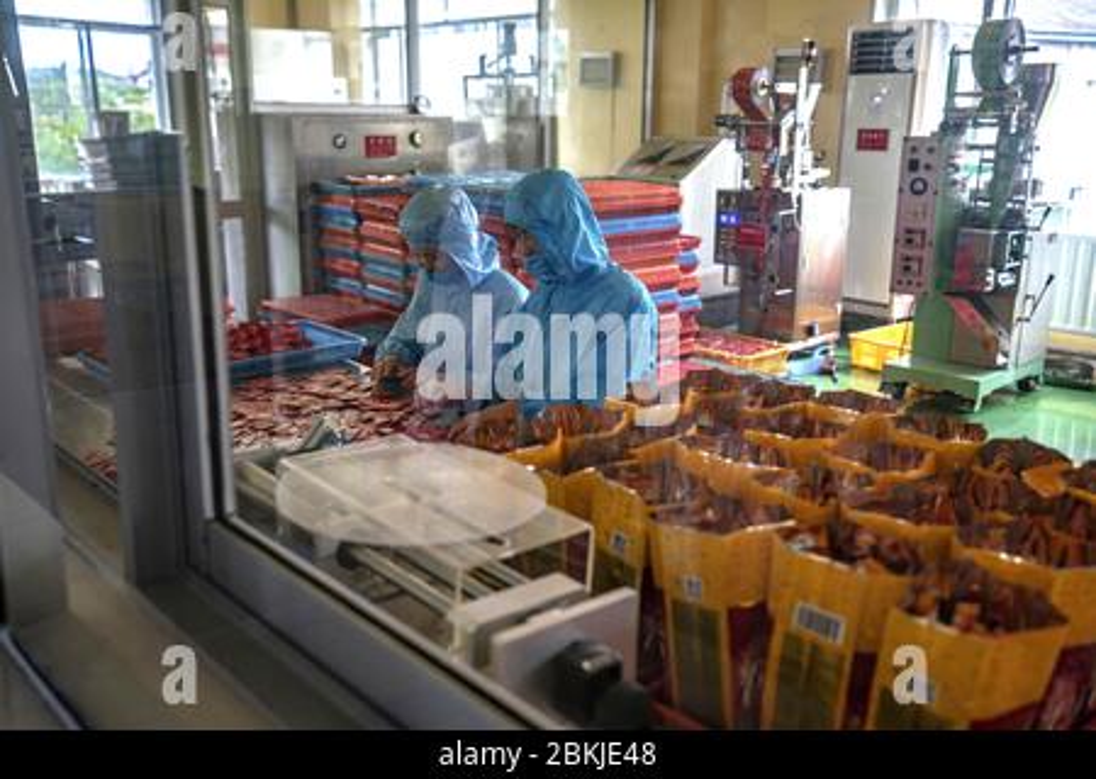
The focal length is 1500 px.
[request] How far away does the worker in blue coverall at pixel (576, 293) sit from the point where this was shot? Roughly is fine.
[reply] Maybe 14 ft.
